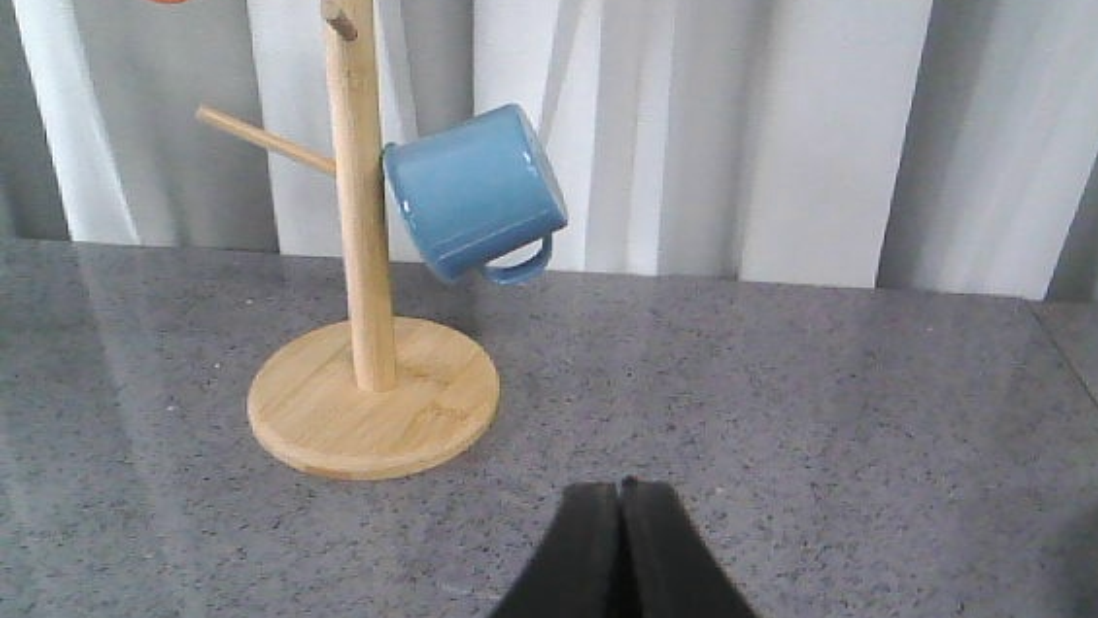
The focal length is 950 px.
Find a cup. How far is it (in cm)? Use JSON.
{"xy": [477, 193], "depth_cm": 44.5}
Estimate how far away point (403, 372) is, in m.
0.54
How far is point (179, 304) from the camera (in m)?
0.60
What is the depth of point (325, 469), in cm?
47.7
